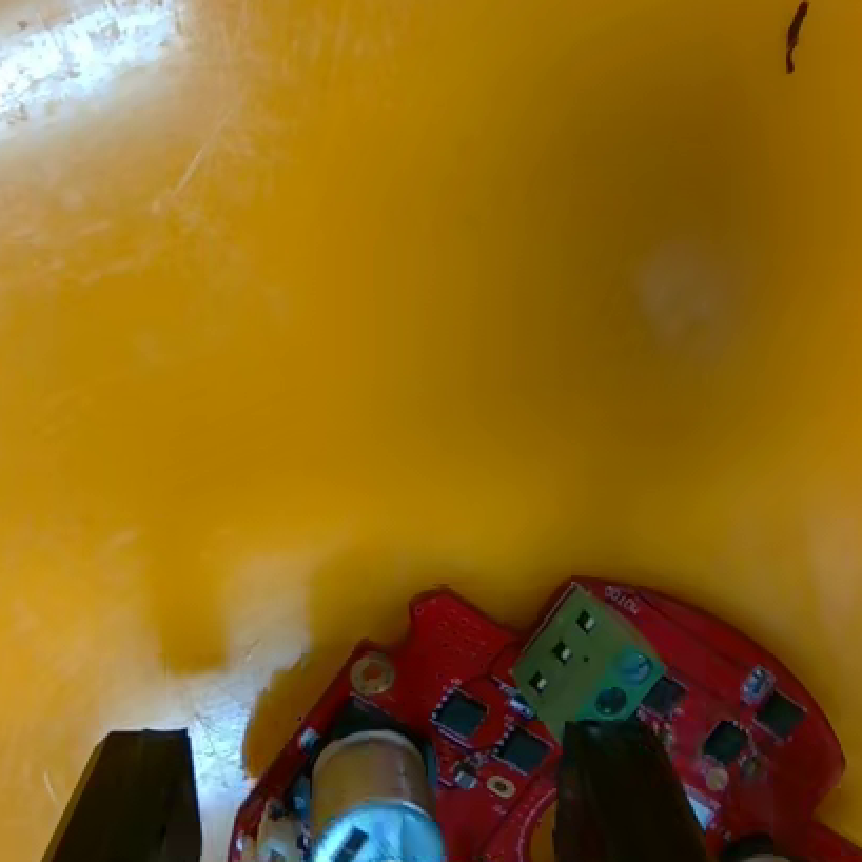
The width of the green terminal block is 0.015 m.
